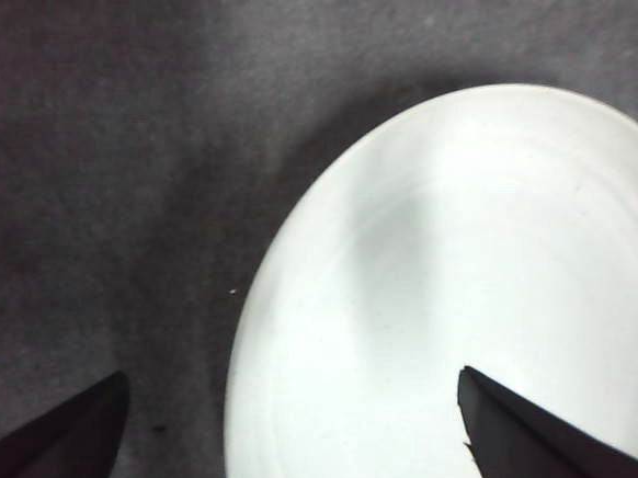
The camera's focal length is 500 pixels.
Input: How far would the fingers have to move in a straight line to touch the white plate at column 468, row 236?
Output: The white plate at column 468, row 236 lies roughly 94 millimeters from the fingertips.
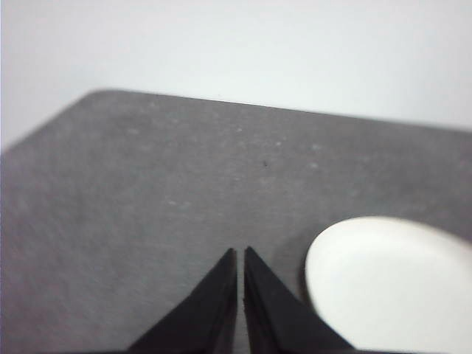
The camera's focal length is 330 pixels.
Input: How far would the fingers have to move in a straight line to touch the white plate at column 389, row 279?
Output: The white plate at column 389, row 279 lies roughly 238 millimeters from the fingertips.
